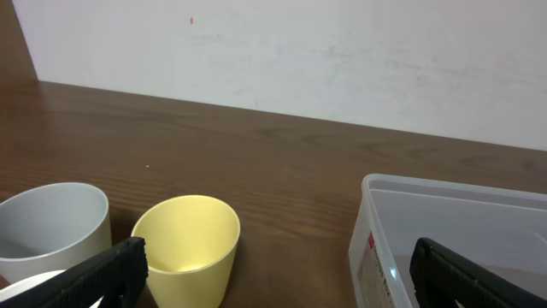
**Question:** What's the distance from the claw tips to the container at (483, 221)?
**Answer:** 298 mm.

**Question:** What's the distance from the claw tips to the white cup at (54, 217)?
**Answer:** 236 mm.

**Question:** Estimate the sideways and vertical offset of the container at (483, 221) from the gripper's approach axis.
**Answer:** 221 mm right, 118 mm down.

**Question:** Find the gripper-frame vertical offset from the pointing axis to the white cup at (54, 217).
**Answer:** 79 mm down.

